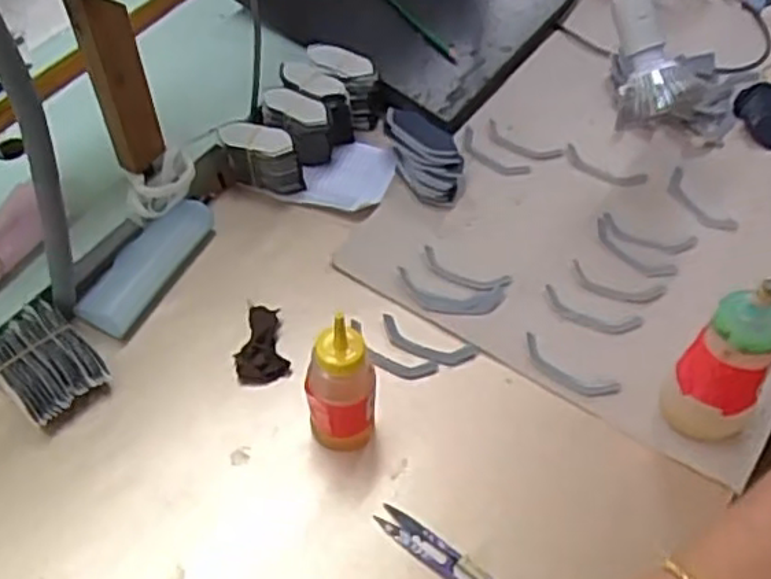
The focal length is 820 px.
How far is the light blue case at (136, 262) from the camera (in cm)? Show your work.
Edges: (201, 202), (96, 328)
Physical size ≈ 15.0 cm
Size in the image = √((201 − 96)² + (328 − 202)²) = 164 px
Distance = focal length × physical size / size in the image = 820 × 15.0 / 164 = 75.0 cm
